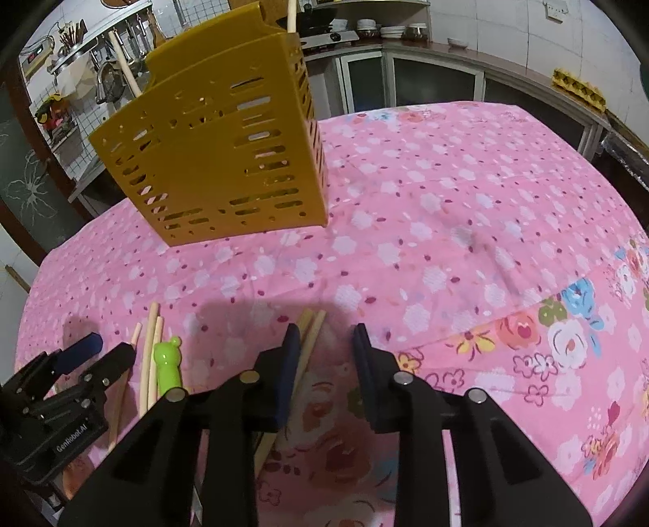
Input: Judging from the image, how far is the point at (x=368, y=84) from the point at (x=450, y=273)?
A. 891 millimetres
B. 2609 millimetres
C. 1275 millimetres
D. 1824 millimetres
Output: C. 1275 millimetres
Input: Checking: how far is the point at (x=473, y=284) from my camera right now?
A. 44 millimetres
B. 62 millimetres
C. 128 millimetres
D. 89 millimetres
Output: C. 128 millimetres
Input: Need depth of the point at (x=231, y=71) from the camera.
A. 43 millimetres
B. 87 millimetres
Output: B. 87 millimetres
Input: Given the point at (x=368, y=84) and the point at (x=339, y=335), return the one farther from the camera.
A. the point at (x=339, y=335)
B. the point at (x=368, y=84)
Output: B. the point at (x=368, y=84)
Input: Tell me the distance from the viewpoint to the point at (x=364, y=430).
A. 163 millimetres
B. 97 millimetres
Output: B. 97 millimetres
